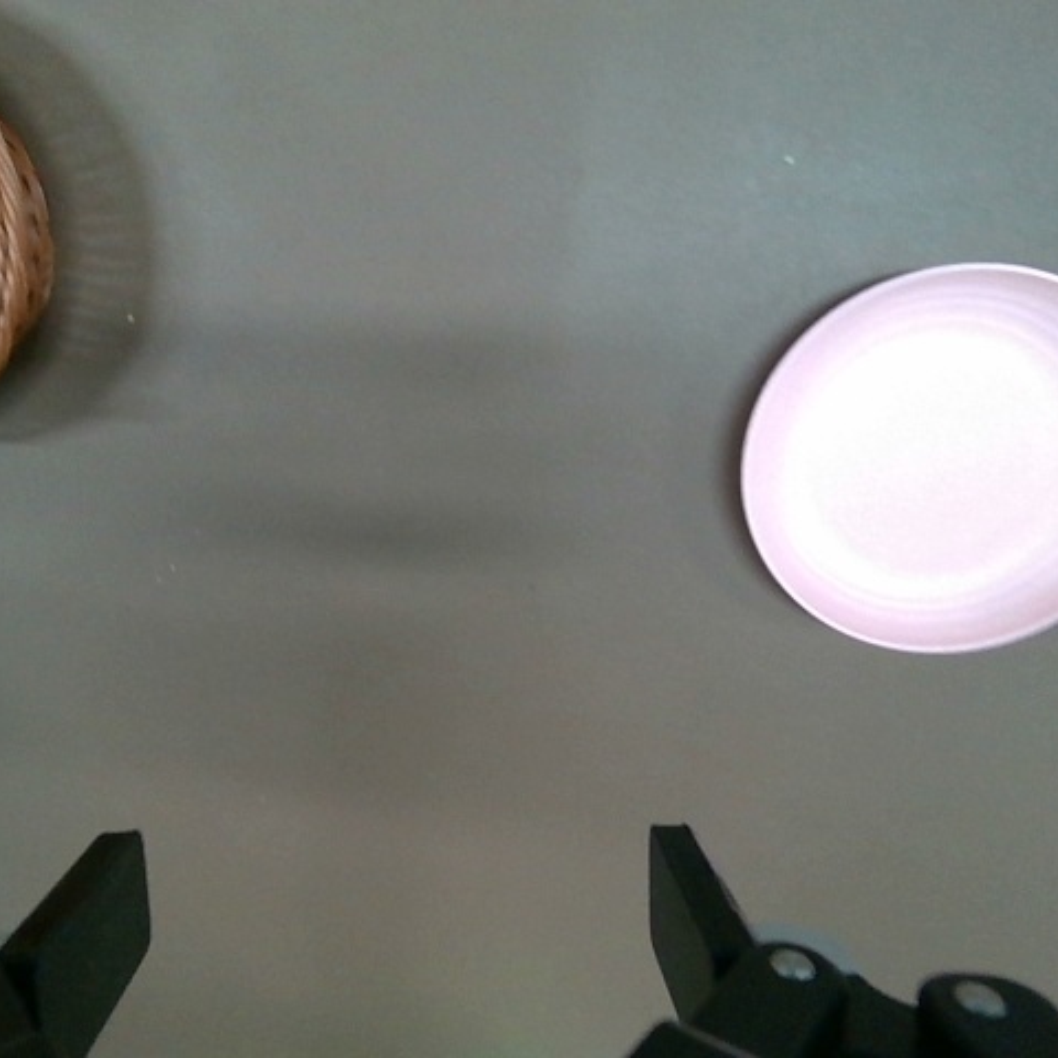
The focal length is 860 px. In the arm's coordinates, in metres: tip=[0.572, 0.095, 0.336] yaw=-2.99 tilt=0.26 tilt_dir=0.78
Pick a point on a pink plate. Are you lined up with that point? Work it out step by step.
Pink plate: at (951, 457)
Going straight down, the gripper lands at: (557, 481)
Gap right in the image: about 0.201 m
Gap up in the image: about 0.021 m
Image right, in the arm's axes = (cos(yaw), sin(yaw)) = (cos(-2.99), sin(-2.99)) = (-0.989, -0.151)
Image up, in the arm's axes = (-sin(yaw), cos(yaw)) = (0.151, -0.989)
Move = gap right * image right + gap up * image up = 0.201 * (-0.989, -0.151) + 0.021 * (0.151, -0.989) = (-0.196, -0.051) m
Target = tip + move = (0.572, 0.095) + (-0.196, -0.051) = (0.376, 0.044) m
Length of the move = sqrt((-0.196)^2 + (-0.051)^2) = 0.203 m
Lined up (within 0.02 m)? 0.203 >= 0.02, so no
